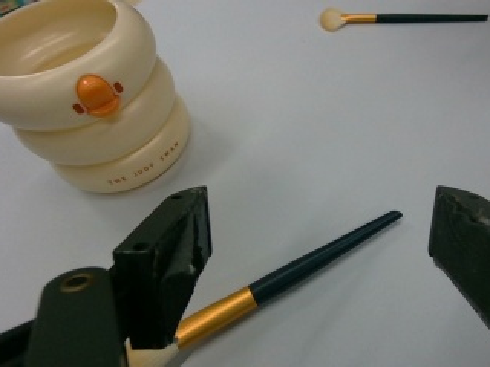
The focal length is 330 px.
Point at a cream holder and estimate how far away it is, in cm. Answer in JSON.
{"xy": [78, 92], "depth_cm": 16.7}
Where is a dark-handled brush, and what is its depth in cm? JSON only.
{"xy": [300, 265], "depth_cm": 19.3}
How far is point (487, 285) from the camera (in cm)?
7.6
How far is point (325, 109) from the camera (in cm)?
27.6
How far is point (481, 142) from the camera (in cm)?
24.5
